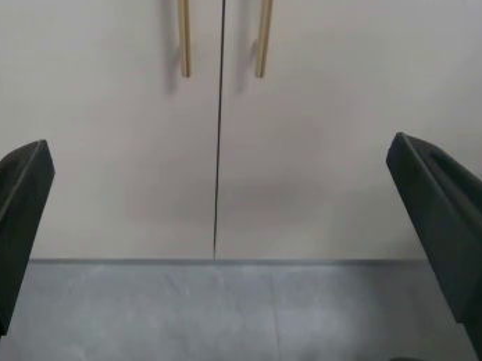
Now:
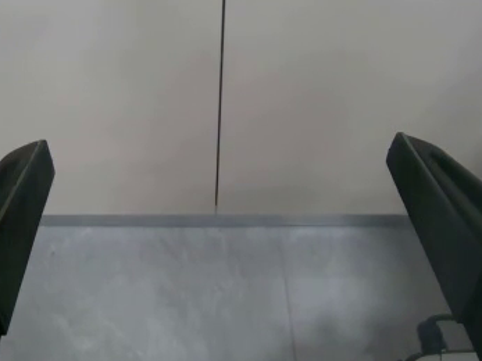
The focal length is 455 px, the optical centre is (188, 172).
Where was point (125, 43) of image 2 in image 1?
[139, 138]
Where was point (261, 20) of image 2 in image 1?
[251, 122]
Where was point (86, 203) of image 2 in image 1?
[102, 250]
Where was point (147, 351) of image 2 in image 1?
out of view
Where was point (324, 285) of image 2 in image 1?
[308, 319]
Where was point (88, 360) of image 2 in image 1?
out of view
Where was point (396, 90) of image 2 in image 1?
[365, 169]
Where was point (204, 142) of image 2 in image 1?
[204, 206]
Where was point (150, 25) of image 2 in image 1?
[160, 126]
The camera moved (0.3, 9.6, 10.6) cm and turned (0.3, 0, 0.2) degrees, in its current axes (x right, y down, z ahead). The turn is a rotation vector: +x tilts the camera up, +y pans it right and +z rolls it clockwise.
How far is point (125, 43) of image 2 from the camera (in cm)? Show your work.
Same point in image 1: (139, 138)
Lens distortion: small
With the camera's turn undone = (139, 138) rotated by (-0.3, 0, -0.2) degrees = (139, 141)
Shift in y = 141 - 43 = 98 px
Pixels from centre = 141 - 172 = -31 px
Depth = (focal length * move down - pixels from centre * move ahead) / shift = (455 * 9.6 - (-31) * 10.6) / 98 = (4368 - (-328.6)) / 98 = 4696.6 / 98 = 47.9 cm
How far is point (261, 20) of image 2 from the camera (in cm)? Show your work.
Same point in image 1: (251, 122)
Lens distortion: small
With the camera's turn undone = (251, 122) rotated by (-0.3, 0, -0.2) degrees = (251, 124)
Shift in y = 124 - 20 = 104 px
Pixels from centre = 124 - 172 = -48 px
Depth = (focal length * move down - pixels from centre * move ahead) / shift = (455 * 9.6 - (-48) * 10.6) / 104 = (4368 - (-508.8)) / 104 = 4876.8 / 104 = 46.9 cm
